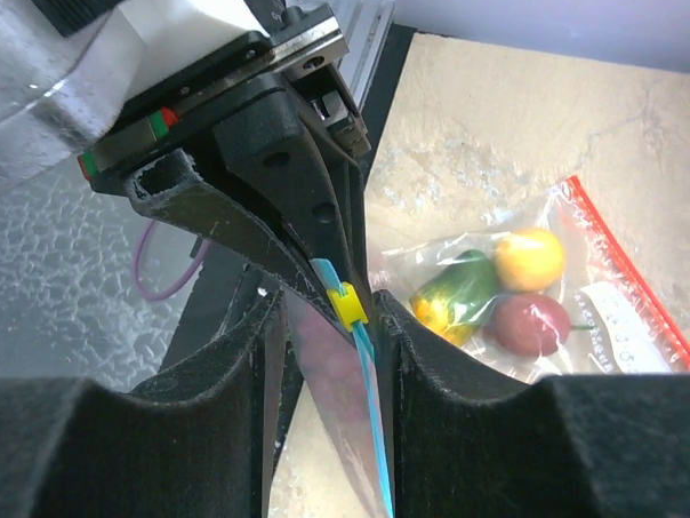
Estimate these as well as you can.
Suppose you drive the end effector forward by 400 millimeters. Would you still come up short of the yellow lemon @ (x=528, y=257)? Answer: no
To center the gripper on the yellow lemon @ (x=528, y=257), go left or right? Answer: right
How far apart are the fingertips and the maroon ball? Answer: 303 millimeters
